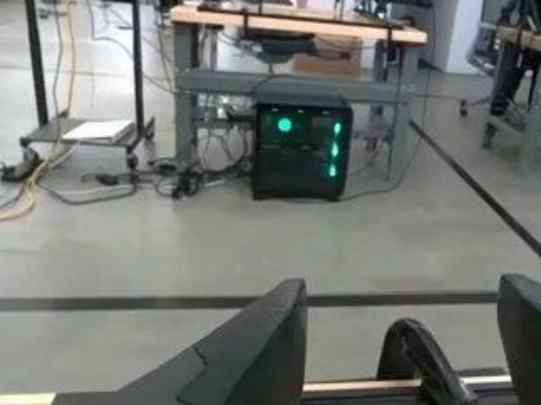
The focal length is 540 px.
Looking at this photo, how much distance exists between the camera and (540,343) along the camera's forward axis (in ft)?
0.264

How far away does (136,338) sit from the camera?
1.687 meters

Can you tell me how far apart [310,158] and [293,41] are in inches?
31.05

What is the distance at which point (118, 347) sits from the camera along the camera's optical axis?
165.4cm

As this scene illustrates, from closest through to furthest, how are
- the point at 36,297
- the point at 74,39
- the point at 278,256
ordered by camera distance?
1. the point at 36,297
2. the point at 278,256
3. the point at 74,39

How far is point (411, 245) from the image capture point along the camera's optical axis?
2316mm

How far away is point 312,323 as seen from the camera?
1776mm

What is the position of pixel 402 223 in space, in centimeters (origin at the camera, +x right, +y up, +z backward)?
(62.8, -9.9, -251.1)

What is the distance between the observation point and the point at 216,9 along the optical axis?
2551 millimetres

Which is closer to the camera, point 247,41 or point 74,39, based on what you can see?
point 247,41

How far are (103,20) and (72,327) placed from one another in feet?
10.595

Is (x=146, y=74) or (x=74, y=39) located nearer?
(x=146, y=74)

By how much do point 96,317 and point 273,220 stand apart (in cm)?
93.6

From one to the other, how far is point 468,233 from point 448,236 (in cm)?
12.5

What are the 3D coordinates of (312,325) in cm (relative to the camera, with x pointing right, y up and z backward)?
(14.1, -40.3, -177.6)

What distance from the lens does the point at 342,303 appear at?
74.45 inches

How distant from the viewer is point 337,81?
8.728 ft

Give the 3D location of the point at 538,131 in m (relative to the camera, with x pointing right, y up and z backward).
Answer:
(1.621, 0.433, -3.092)

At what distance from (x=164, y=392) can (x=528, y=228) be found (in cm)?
277.1

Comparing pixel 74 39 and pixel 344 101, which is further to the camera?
pixel 74 39

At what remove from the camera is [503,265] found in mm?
2178

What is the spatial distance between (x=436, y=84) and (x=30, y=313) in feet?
14.788

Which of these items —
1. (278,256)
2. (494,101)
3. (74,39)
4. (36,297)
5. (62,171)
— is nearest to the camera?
(36,297)
